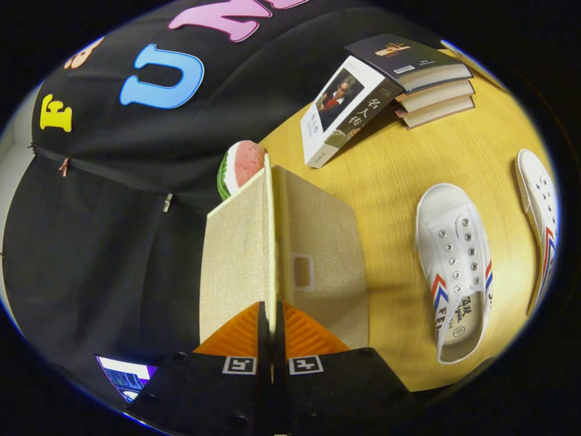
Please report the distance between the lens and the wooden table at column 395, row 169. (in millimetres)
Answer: The camera is 293 millimetres from the wooden table at column 395, row 169.
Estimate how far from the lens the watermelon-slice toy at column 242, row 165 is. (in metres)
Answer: The watermelon-slice toy at column 242, row 165 sits about 0.527 metres away.
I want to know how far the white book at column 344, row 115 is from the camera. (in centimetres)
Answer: 28.7 centimetres, roughly.
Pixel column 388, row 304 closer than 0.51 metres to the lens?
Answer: Yes
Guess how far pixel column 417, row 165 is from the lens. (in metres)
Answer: I'd estimate 0.261 metres.
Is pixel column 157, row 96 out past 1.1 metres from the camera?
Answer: No
